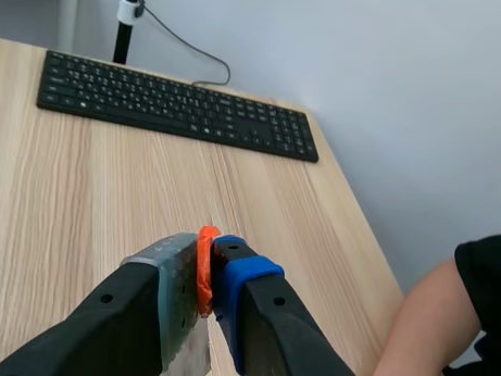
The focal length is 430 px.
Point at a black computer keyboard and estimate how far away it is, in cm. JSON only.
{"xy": [79, 86], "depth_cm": 57.0}
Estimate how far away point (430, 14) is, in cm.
61.6
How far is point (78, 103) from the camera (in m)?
0.55
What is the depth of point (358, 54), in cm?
69.5
